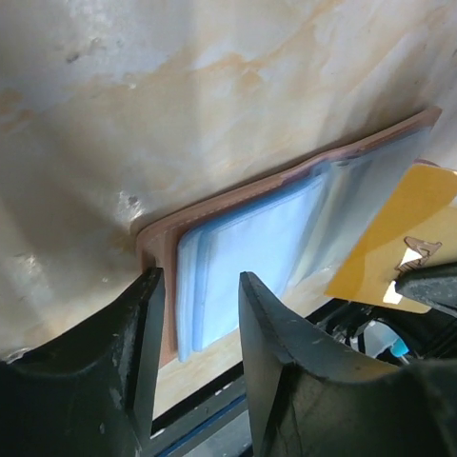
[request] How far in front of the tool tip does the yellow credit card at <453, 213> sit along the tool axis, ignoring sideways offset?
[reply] About 22 millimetres.
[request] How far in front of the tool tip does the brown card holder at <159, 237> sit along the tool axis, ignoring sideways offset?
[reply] About 5 millimetres.
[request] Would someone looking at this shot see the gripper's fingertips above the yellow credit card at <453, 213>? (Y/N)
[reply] N.
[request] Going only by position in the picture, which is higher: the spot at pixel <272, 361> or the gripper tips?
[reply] The gripper tips are higher in the picture.
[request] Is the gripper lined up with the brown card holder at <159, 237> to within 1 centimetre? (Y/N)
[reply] N
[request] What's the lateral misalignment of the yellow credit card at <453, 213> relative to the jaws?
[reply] Something like 96 millimetres to the right.
